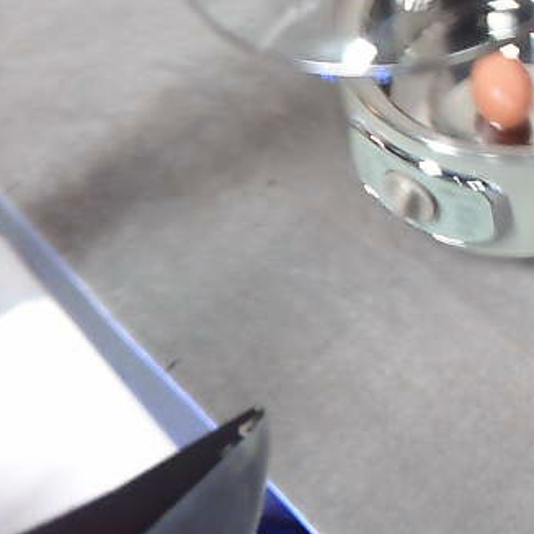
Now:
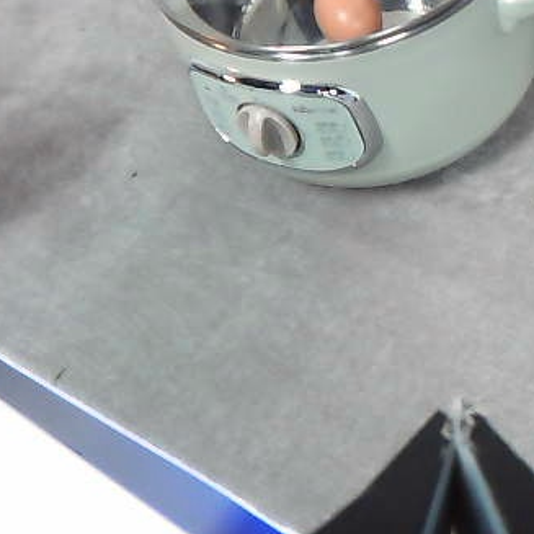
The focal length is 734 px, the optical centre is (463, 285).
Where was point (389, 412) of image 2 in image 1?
[461, 480]
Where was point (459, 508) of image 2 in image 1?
on the gripper
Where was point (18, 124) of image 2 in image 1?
[172, 105]
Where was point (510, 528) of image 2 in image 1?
on the gripper
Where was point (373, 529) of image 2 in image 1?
on the gripper
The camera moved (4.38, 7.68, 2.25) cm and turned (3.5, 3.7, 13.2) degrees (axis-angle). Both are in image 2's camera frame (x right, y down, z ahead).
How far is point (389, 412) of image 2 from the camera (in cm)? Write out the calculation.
In image 1: (461, 480)
Lens distortion: small
Corrected for the turn = (461, 480) rotated by (-3.5, -3.7, -13.2) degrees = (464, 529)
Disparity in y = 529 - 412 = 117 px
Pixels from centre = 529 - 285 = 244 px
Depth = (focal length × move down - pixels from centre × move ahead) / disparity = (734 × 7.68 - 244 × 2.25) / 117 = (5637.12 - 549) / 117 = 5088.12 / 117 = 43.5 cm
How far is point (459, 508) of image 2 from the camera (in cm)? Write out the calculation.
In image 1: it moves with the camera, so can't triangulate
Depth ≈ 11.9 cm
